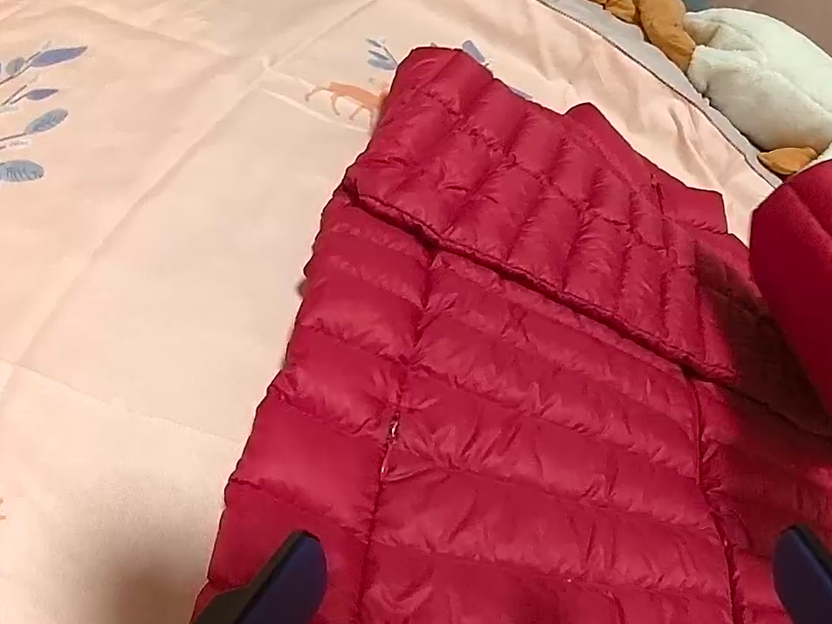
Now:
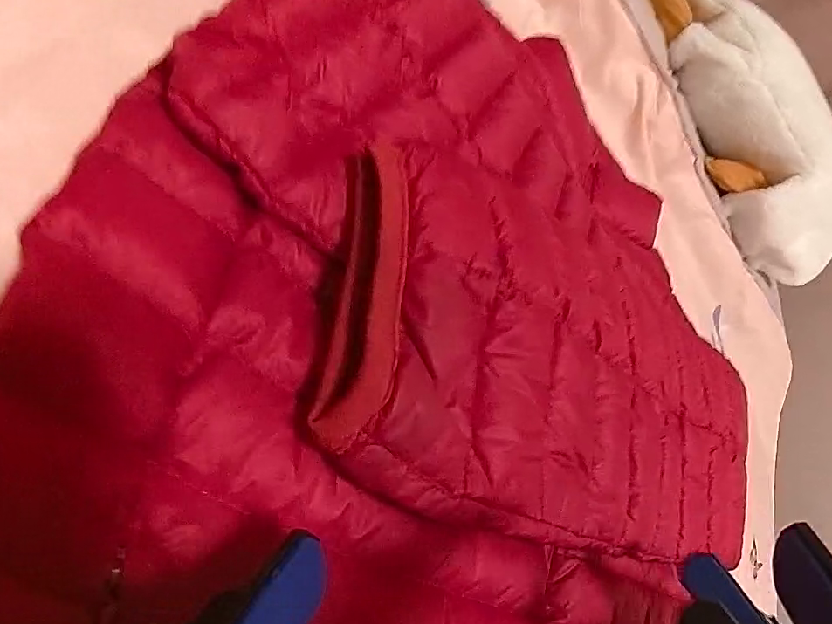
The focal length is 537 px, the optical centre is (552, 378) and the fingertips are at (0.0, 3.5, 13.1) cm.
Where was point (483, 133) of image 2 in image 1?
[559, 180]
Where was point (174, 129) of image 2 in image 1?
[370, 216]
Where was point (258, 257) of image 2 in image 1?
[444, 272]
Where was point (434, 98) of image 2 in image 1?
[518, 166]
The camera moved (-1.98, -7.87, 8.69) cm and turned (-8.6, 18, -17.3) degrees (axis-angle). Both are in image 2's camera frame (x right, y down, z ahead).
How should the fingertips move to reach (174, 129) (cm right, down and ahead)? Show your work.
Same point in image 1: (370, 216)
Lens distortion: too large to triangulate
Estimated depth ≈ 11.2 cm
Right of the camera ≈ -10.7 cm
Down from the camera ≈ -7.0 cm
From the fingertips = (right, down, depth) − fingertips = (-10.7, -7.0, 11.2) − (0.0, 3.5, 13.1) = (-10.7, -10.5, -1.9) cm
Would closing now pinch that exact spot? no
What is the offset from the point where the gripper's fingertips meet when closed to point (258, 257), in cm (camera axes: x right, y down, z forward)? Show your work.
Same point in image 1: (444, 272)
Lens distortion: noticeable, but triangulation still works here
Without the rotation = (444, 272) rotated by (8.6, -18, 17.3) degrees = (300, 107)
Shift in y = 107 − 257 = -150 px
Pixels from centre = 107 − 378 = -271 px
Depth = (focal length × move down − pixels from centre × move ahead) ÷ shift = (537 × (-7.87) − (-271) × 8.69) ÷ (-150) = (-4226.19 − (-2354.99)) ÷ (-150) = -1871.2 ÷ (-150) = 12.5 cm
Right of the camera ≈ -7.8 cm
Down from the camera ≈ -3.2 cm
From the fingertips = (right, down, depth) − fingertips = (-7.8, -3.2, 12.5) − (0.0, 3.5, 13.1) = (-7.8, -6.7, -0.6) cm
Would closing now pinch that exact spot? no
